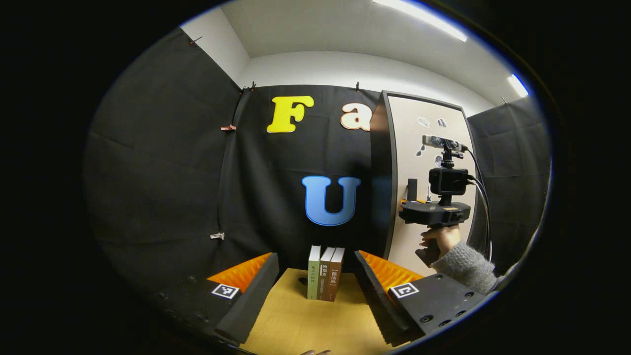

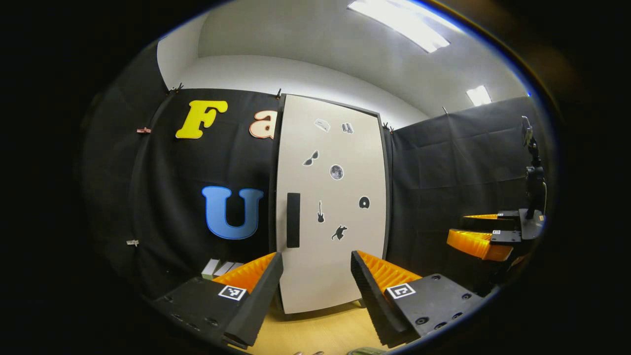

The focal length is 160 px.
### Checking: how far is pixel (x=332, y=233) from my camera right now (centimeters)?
About 41.2 centimetres.

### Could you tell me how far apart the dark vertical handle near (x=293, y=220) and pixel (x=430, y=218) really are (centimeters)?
Best guess: 105.2 centimetres.

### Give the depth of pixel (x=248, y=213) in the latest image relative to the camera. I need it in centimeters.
Pixel (x=248, y=213) in the latest image sits about 77.3 centimetres away.

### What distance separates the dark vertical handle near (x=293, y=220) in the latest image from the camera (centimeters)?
I'd say 37.4 centimetres.

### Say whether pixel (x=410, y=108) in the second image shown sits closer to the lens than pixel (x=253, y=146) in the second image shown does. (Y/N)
N

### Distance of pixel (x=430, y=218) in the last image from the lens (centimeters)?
It's 88.0 centimetres away.

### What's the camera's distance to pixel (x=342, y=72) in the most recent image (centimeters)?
That's 147.4 centimetres.

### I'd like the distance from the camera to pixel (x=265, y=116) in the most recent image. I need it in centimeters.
Roughly 91.2 centimetres.

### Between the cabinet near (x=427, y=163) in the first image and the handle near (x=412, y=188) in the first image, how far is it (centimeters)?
They're about 12.3 centimetres apart.

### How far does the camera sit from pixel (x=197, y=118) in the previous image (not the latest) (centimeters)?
I'd say 52.0 centimetres.

